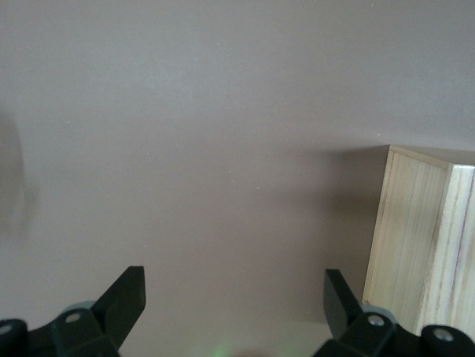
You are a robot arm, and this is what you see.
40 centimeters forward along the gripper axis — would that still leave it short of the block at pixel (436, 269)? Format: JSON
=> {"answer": false}
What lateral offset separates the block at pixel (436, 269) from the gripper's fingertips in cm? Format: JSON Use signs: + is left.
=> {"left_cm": -26.5}
